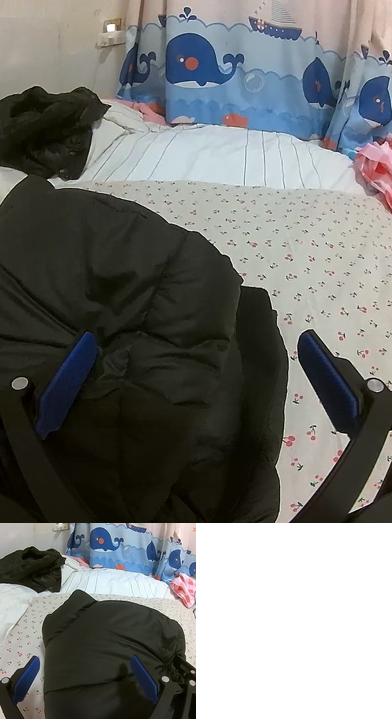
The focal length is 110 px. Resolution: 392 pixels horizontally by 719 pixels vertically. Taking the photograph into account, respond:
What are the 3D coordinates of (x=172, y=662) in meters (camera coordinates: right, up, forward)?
(0.128, -0.067, 0.147)

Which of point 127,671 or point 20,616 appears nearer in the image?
point 127,671

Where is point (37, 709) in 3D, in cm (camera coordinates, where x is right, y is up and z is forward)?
(-12.2, -18.9, 15.2)

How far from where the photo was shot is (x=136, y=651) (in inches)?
5.27

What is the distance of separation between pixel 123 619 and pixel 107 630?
2.8cm

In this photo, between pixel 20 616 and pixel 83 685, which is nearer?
pixel 83 685

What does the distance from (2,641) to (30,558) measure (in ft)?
1.808

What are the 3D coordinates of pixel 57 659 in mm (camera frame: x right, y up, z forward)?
(-56, -54, 143)

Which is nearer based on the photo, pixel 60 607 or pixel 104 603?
pixel 104 603

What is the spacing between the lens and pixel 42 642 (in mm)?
304

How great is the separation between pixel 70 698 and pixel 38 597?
0.515 meters

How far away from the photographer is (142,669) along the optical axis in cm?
8.4

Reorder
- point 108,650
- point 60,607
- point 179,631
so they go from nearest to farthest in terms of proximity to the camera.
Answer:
point 108,650 → point 179,631 → point 60,607

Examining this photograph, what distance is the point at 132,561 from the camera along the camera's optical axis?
2.882 ft

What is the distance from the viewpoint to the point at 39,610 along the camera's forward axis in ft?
1.376

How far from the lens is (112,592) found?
636 mm

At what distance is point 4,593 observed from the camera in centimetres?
32.7

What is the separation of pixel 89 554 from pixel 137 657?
987mm

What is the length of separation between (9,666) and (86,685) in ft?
0.785

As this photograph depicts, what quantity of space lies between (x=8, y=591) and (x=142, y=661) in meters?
0.531

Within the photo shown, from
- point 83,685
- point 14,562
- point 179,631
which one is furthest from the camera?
point 14,562

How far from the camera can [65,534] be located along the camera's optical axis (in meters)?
0.812

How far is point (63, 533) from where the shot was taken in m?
0.801
